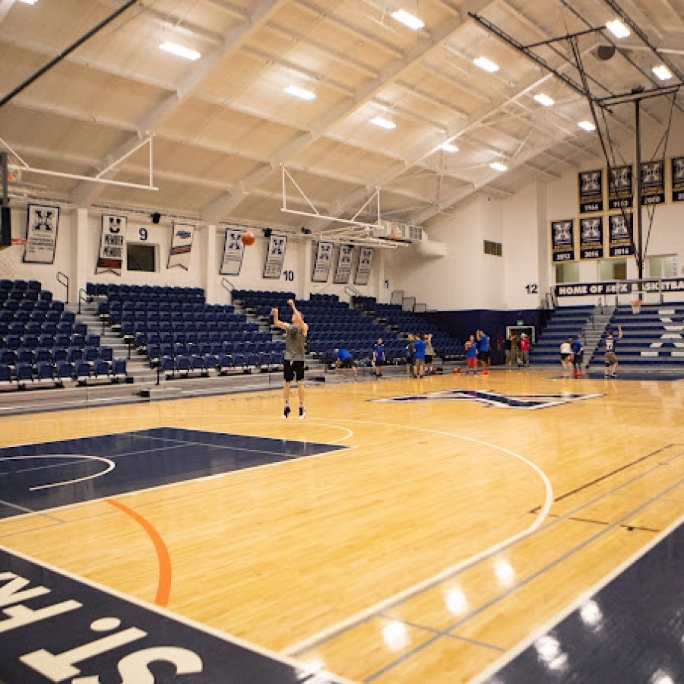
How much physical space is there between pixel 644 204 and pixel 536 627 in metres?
27.9

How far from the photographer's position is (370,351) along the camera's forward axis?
24.1 metres

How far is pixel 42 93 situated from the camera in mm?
15867

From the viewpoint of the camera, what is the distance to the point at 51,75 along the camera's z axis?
50.8 ft

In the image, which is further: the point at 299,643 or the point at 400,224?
the point at 400,224

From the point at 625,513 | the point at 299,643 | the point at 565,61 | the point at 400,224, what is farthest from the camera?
the point at 400,224

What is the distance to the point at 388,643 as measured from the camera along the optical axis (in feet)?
10.1

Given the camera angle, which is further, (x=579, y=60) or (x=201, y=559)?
(x=579, y=60)

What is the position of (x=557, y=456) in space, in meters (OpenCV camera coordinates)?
(2.43, 1.29, 7.79)

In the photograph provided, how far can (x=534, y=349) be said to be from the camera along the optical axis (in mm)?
28578

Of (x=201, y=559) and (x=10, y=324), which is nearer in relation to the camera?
(x=201, y=559)

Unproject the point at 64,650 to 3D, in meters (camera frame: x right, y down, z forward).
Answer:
(-1.23, 1.37, 3.06)

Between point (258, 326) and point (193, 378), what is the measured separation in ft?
17.1

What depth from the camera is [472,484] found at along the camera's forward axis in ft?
21.1

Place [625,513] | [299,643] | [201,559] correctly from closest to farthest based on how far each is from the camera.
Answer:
[299,643] → [201,559] → [625,513]

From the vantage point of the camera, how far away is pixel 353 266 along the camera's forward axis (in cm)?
2978

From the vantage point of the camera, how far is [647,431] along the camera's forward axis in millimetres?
9617

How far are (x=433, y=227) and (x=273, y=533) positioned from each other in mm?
26617

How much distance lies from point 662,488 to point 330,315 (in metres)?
21.0

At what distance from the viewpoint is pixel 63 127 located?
56.9 ft

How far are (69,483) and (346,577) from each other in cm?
384

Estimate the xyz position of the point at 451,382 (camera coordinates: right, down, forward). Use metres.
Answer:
(3.24, 1.20, 20.39)

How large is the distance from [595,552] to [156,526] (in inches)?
122
